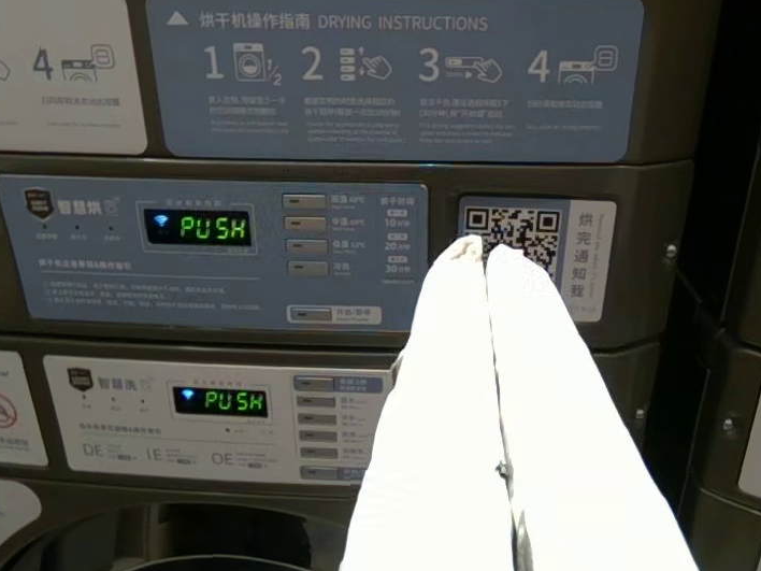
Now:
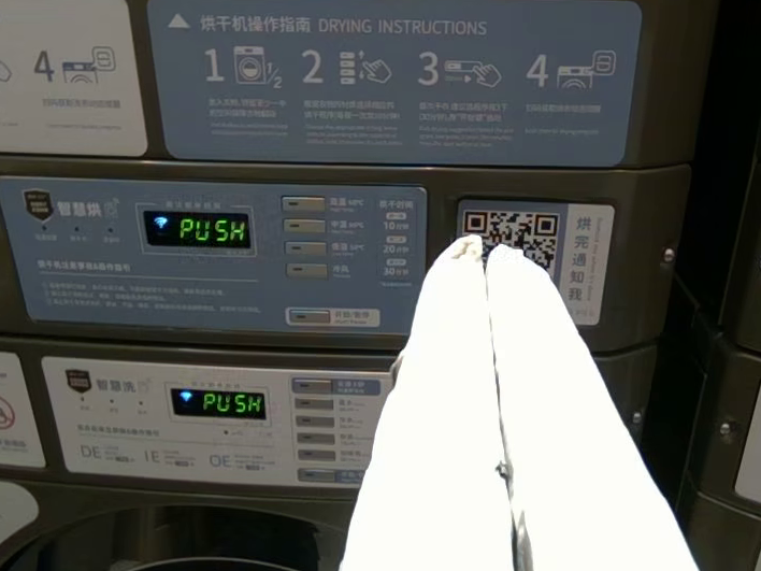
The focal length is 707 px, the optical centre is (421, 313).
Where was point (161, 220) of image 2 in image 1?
[162, 219]
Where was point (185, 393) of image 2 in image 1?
[187, 391]
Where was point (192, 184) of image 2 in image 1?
[193, 182]
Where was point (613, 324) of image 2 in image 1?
[615, 320]
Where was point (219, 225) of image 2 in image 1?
[220, 223]
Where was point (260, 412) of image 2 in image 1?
[262, 410]
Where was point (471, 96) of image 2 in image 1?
[472, 92]
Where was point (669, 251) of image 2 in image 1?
[671, 247]
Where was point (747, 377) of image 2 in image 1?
[750, 374]
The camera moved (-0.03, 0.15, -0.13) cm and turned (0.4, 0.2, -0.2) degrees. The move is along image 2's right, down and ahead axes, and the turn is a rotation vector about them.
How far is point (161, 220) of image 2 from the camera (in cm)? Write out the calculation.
In image 1: (162, 219)
Lens distortion: small
Corrected for the turn = (162, 219) rotated by (-0.4, -0.2, 0.2) degrees = (160, 223)
Disparity in y = 223 - 220 = 3 px, too small to triangulate
Depth ≈ 45.8 cm
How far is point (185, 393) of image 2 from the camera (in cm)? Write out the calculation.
In image 1: (187, 391)
Lens distortion: small
Corrected for the turn = (187, 391) rotated by (-0.4, -0.2, 0.2) degrees = (184, 395)
Disparity in y = 395 - 393 = 2 px, too small to triangulate
Depth ≈ 51.4 cm
